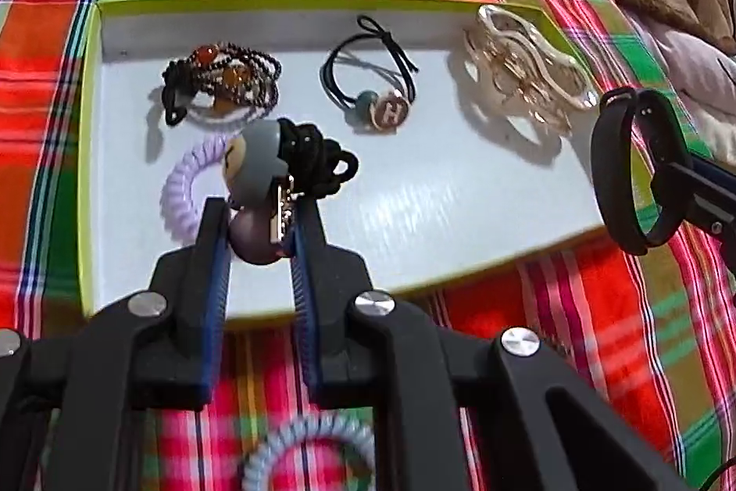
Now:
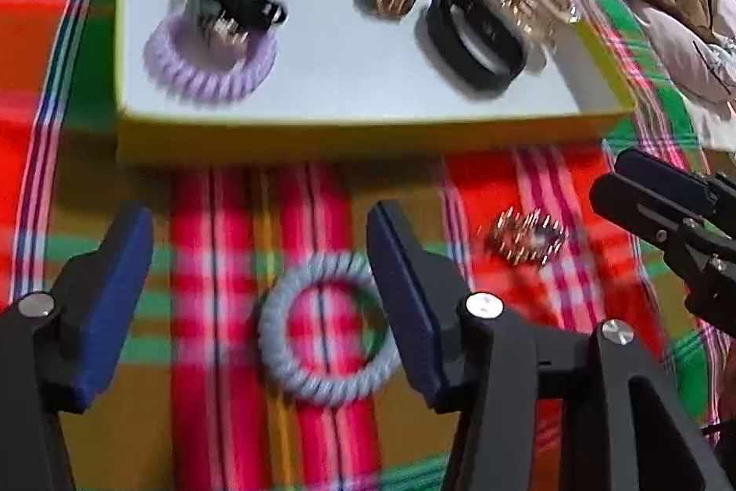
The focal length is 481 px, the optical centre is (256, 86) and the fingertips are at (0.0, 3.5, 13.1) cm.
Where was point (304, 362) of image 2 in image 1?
out of view
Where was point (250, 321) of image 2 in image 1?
[234, 479]
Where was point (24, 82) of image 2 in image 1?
[5, 244]
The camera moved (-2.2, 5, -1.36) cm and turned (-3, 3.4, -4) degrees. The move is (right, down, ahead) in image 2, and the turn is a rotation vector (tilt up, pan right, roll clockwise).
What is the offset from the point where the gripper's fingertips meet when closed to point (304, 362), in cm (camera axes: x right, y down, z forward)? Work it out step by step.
Same point in image 1: out of view, so can't triangulate
Estimated depth ≈ 14.0 cm
Right of the camera ≈ 1.6 cm
Down from the camera ≈ 9.1 cm
Offset = (right, down, depth) − fingertips = (1.6, 9.1, 14.0) − (0.0, 3.5, 13.1) = (1.6, 5.6, 0.9) cm
Would closing now pinch that exact spot? no
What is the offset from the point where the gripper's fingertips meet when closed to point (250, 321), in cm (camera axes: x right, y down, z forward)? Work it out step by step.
Same point in image 1: (234, 479)
Lens distortion: too large to triangulate
Estimated depth ≈ 14.5 cm
Right of the camera ≈ -0.2 cm
Down from the camera ≈ 7.7 cm
Offset = (right, down, depth) − fingertips = (-0.2, 7.7, 14.5) − (0.0, 3.5, 13.1) = (-0.2, 4.2, 1.4) cm
Would closing now pinch that exact spot? no
